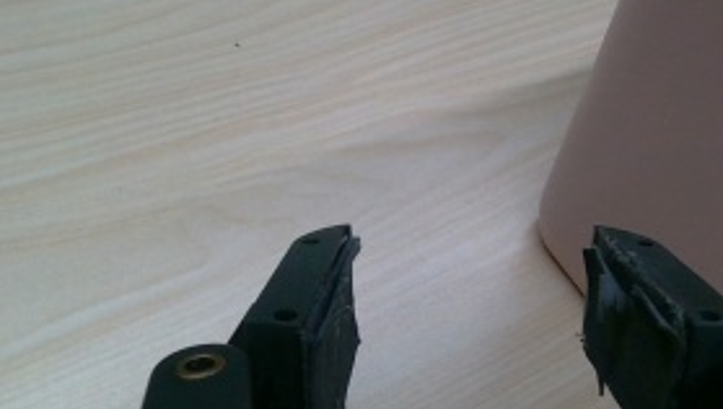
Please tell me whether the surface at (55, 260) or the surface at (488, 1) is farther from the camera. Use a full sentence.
Of the surface at (55, 260) and the surface at (488, 1), the one sitting further away is the surface at (488, 1).
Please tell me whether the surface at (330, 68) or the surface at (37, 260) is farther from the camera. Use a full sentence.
Of the surface at (330, 68) and the surface at (37, 260), the one sitting further away is the surface at (330, 68).
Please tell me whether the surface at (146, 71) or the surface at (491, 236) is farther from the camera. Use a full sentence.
Of the surface at (146, 71) and the surface at (491, 236), the one sitting further away is the surface at (146, 71).
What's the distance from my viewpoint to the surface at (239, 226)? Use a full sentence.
Measured from the camera, the surface at (239, 226) is 0.204 meters away.
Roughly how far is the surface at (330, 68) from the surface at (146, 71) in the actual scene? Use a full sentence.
The Euclidean distance from the surface at (330, 68) to the surface at (146, 71) measures 0.077 meters.
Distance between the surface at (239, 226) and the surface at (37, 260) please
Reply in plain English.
Straight-line distance, the surface at (239, 226) to the surface at (37, 260): 0.064 meters.
